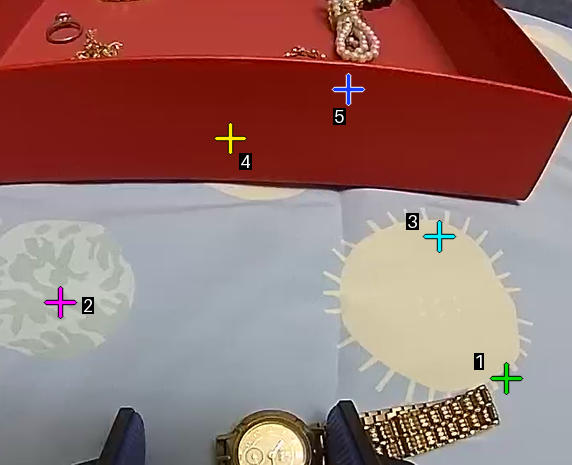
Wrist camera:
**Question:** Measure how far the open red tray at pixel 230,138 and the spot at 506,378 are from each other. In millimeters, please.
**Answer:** 112 millimetres

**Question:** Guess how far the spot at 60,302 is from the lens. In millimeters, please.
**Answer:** 138 millimetres

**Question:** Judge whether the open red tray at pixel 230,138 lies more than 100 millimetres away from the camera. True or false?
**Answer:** true

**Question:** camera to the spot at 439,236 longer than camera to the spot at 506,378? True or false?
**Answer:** true

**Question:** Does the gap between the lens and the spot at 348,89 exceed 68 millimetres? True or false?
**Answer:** true

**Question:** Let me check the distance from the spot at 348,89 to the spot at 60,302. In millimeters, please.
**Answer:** 105 millimetres

